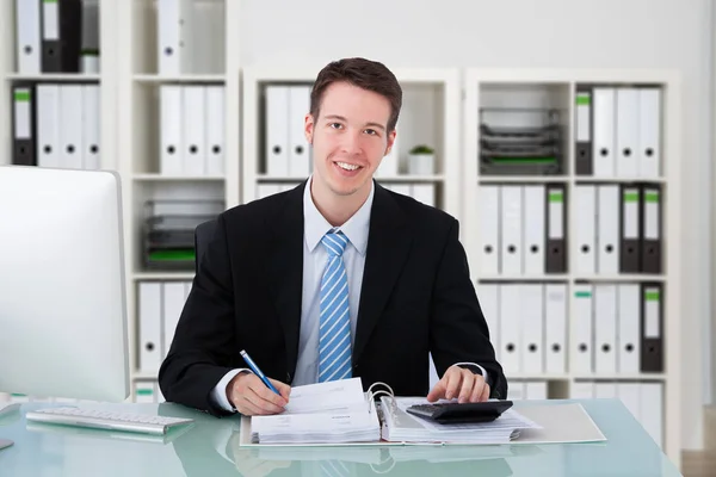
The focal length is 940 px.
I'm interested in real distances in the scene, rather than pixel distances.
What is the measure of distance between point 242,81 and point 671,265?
1.83 metres

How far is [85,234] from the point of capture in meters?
1.43

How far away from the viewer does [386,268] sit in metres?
2.00

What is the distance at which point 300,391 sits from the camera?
1.69 m

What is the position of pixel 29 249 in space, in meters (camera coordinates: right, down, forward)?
(-0.50, 0.02, 1.43)

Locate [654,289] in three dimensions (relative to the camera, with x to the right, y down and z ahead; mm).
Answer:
(1173, 201, 3721)

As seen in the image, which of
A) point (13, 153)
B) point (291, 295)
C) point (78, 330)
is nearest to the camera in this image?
point (78, 330)

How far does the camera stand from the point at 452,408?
1.53 m

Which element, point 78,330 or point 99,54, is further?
point 99,54

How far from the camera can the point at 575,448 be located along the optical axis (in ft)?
4.83

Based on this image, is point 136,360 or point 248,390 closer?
point 248,390

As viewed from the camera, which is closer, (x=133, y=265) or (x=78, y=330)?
(x=78, y=330)

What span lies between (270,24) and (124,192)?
99cm

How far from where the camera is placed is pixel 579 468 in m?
1.38

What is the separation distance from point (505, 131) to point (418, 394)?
6.37 feet

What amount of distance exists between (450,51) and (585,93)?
65 cm

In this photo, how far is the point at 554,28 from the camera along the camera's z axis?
4.04m

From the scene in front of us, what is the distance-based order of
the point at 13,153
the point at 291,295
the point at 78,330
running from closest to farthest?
1. the point at 78,330
2. the point at 291,295
3. the point at 13,153

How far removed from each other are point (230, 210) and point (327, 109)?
0.31 metres

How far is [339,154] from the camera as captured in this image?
197 cm

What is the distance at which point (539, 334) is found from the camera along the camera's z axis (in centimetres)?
370

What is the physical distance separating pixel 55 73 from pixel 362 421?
8.62 feet

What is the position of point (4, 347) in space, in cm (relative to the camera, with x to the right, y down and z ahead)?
(-56, 17, 149)
